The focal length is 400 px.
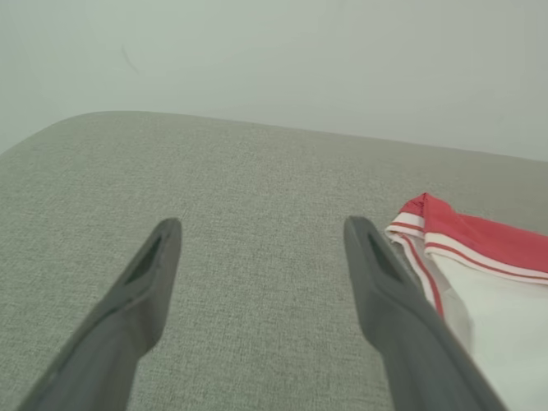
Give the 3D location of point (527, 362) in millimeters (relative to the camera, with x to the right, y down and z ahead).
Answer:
(140, 87, 219)

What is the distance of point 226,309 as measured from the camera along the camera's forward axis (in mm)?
231

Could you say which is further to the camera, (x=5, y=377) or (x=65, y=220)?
(x=65, y=220)

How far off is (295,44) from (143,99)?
10.15 inches

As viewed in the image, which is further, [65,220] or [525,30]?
[525,30]

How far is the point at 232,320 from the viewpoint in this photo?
0.23 meters

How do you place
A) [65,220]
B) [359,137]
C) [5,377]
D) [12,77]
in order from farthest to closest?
[12,77], [359,137], [65,220], [5,377]

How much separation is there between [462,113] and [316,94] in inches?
8.71

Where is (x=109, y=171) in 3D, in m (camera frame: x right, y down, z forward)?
(-0.146, -0.030, 0.352)

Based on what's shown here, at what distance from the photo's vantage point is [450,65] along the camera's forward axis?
586 mm

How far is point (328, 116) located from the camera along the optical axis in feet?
2.09

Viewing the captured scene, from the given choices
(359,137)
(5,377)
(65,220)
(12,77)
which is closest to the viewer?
(5,377)

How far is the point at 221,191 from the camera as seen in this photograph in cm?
32.9

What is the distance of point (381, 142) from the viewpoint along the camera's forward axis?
1.478ft

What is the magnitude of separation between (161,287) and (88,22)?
64.2 cm

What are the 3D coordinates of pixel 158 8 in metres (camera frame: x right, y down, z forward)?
(-0.166, -0.286, 0.580)

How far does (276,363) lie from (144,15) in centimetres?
55.9

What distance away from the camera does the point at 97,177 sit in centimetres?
34.2

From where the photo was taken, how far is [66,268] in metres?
0.25

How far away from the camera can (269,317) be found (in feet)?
0.75

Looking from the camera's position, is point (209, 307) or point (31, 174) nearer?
point (209, 307)

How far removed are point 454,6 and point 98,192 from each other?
1.693ft

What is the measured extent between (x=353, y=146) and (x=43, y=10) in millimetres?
518
